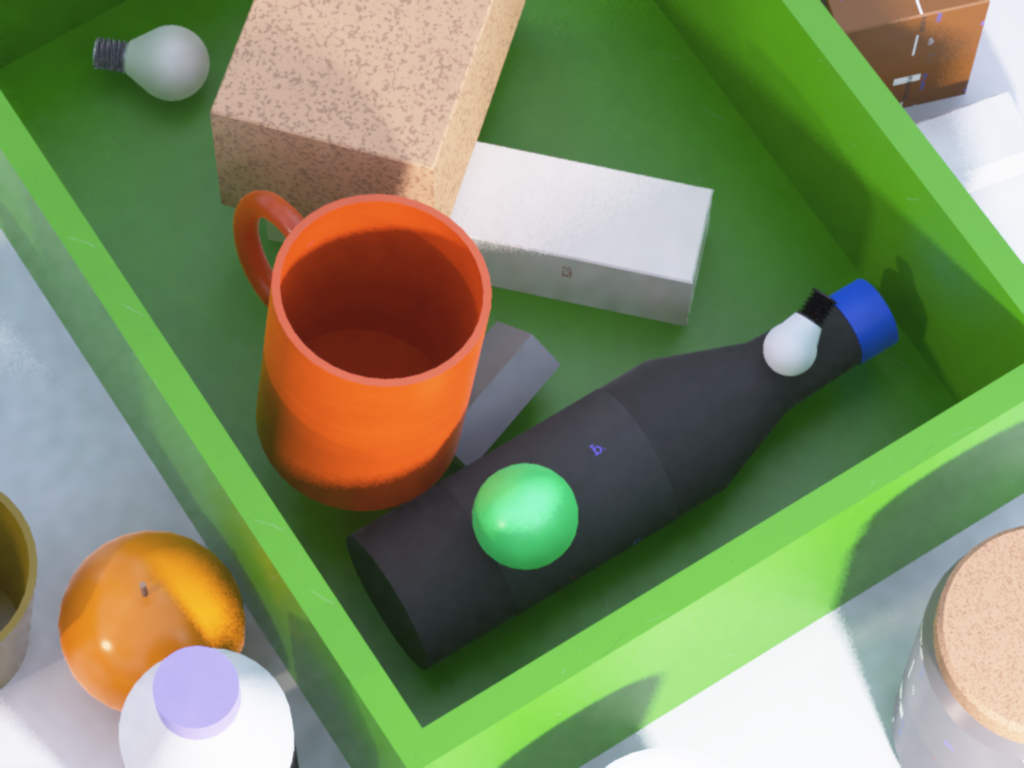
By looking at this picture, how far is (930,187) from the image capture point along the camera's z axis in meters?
1.328

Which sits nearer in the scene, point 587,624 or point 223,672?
point 223,672

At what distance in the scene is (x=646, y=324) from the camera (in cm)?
143.3

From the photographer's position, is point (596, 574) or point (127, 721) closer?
point (127, 721)

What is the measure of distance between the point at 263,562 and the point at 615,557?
0.171 meters

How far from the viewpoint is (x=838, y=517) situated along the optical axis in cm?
127.8

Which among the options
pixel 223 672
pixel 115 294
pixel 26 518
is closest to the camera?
pixel 223 672

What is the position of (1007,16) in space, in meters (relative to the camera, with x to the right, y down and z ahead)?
(0.212, -0.157, 1.496)

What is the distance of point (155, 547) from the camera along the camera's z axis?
1.330 meters

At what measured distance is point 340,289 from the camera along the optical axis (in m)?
1.349

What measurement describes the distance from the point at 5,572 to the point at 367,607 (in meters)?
0.142

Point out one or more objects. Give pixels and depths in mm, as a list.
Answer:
- bulb (798, 336): 1359 mm
- mug (367, 321): 1374 mm

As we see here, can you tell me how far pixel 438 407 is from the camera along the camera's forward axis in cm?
128.9

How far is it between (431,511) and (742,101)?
24.3 centimetres

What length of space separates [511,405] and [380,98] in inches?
5.35

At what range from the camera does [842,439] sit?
1413 millimetres

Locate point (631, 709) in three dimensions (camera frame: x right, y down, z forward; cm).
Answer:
(4.5, 12.4, 133.3)

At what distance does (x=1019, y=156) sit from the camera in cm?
144.8
